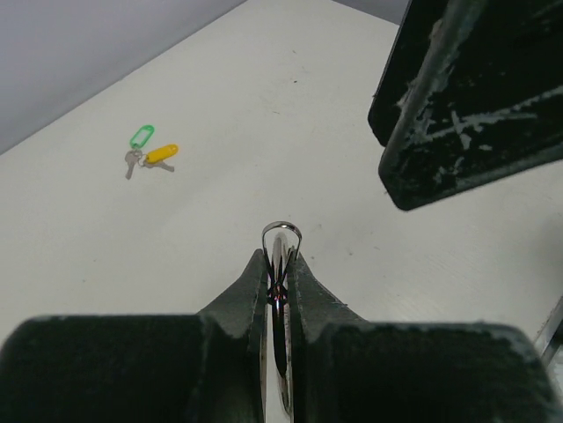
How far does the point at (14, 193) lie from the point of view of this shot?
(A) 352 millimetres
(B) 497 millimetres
B
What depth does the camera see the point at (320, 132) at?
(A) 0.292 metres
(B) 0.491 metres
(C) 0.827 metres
B
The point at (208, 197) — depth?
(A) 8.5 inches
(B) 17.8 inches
B
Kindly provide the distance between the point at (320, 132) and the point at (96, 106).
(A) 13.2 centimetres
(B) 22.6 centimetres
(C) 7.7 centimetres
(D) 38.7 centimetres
D
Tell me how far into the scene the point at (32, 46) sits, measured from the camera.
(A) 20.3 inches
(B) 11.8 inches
A
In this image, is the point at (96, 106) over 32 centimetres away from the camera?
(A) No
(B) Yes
B
